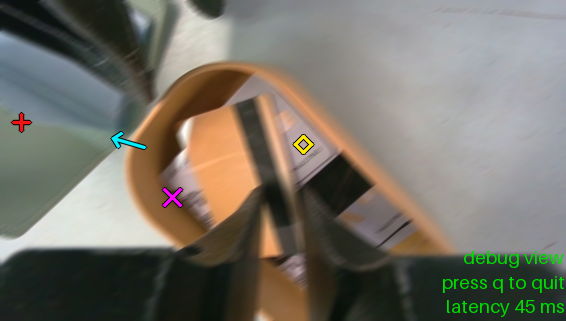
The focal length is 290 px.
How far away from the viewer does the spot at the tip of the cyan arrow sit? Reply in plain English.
The image puts the spot at the tip of the cyan arrow at a depth of 17.3 centimetres.

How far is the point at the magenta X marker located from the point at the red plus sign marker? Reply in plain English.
The real-world distance between the point at the magenta X marker and the point at the red plus sign marker is approximately 10.8 centimetres.

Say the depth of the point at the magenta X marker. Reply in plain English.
The scene depth at the point at the magenta X marker is 16.8 centimetres.

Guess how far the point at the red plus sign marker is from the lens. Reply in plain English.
The camera sees the point at the red plus sign marker at a depth of 17.6 centimetres.

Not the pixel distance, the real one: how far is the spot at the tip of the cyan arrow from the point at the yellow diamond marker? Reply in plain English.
The distance from the spot at the tip of the cyan arrow to the point at the yellow diamond marker is 11.8 centimetres.

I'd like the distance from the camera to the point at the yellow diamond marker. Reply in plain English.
Measured from the camera, the point at the yellow diamond marker is 14.1 centimetres away.

